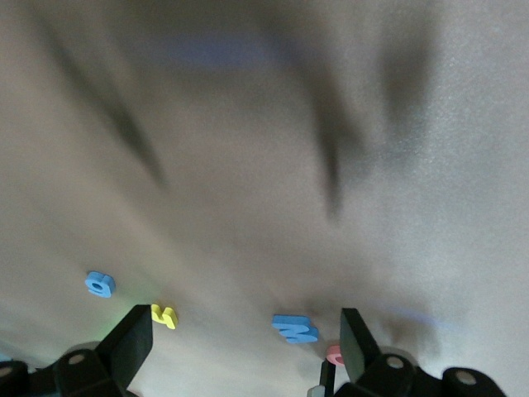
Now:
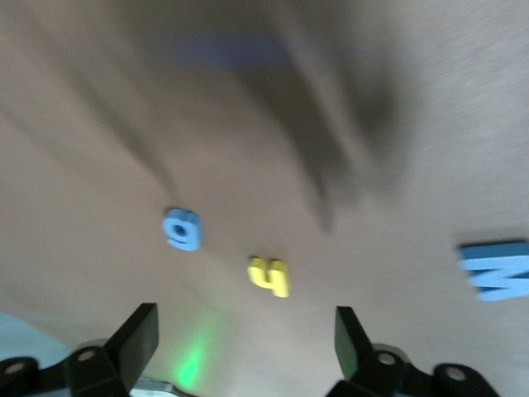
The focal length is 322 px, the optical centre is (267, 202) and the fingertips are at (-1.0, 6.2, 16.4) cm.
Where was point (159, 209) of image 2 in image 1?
[83, 270]
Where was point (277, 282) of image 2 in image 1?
[168, 320]
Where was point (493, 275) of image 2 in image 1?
[288, 332]
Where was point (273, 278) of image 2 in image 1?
[165, 318]
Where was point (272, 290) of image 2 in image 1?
[166, 323]
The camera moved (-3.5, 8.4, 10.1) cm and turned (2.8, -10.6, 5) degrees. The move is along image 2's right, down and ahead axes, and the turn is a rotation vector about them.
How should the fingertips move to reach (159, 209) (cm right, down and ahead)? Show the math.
Match in image 1: (83, 270)
Lens distortion: small
Corrected for the turn = (83, 270) rotated by (-2.8, 10.6, -5) degrees = (160, 293)
Shift in y = 293 - 209 = 84 px
Pixels from centre = 293 - 202 = 91 px
Depth = (focal length * move down - pixels from centre * move ahead) / shift = (322 * 8.4 - 91 * 10.1) / 84 = (2704.8 - 919.1) / 84 = 1785.7 / 84 = 21.3 cm
Right of the camera = (x - centre x) * depth / focal length = (159 - 267) * 21.3 / 322 = -7.1 cm
Down from the camera = (y - centre y) * depth / focal length = (209 - 202) * 21.3 / 322 = 0.5 cm
Offset = (right, down, depth) - fingertips = (-7.1, 0.5, 21.3) - (-1.0, 6.2, 16.4) = (-6.1, -5.7, 4.9) cm
Between the fingers? no
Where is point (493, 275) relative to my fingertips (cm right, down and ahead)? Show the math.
Match in image 1: (288, 332)
Lens distortion: small
Corrected for the turn = (288, 332) rotated by (-2.8, 10.6, -5) degrees = (363, 350)
Shift in x = 363 - 493 = -130 px
Pixels from centre = 363 - 267 = 96 px
Depth = (focal length * move right - pixels from centre * move ahead) / shift = (322 * (-3.5) - 96 * 10.1) / (-130) = (-1127 - 969.6) / (-130) = -2096.6 / (-130) = 16.1 cm
Right of the camera ~ 11.4 cm
Down from the camera ~ 3.8 cm
Offset = (right, down, depth) - fingertips = (11.4, 3.8, 16.1) - (-1.0, 6.2, 16.4) = (12.4, -2.4, -0.3) cm
Between the fingers? no
